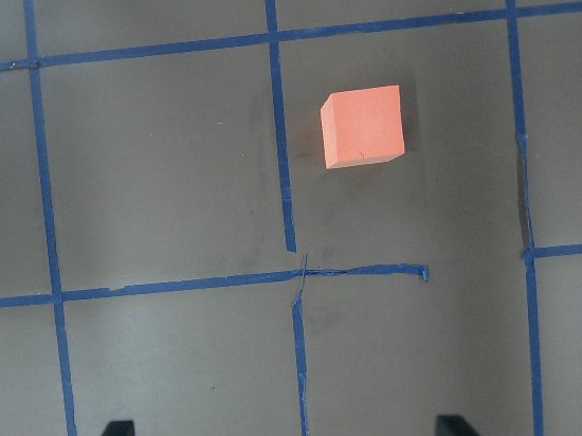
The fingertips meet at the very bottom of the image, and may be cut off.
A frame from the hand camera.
(1) By how much, and which way, is the orange block off to the side of the gripper? Use inches.
Solution: 3 inches right
(2) Find the depth of the orange block. Use inches.
Solution: roughly 17 inches
(3) in my own camera frame should I move up or down so I'm pointing straight at the orange block
Solution: up
